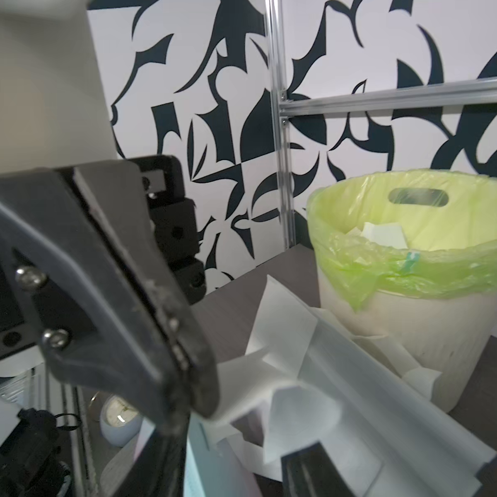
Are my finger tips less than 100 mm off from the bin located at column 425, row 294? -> No.
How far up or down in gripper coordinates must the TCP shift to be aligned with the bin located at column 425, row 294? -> 77 mm down.
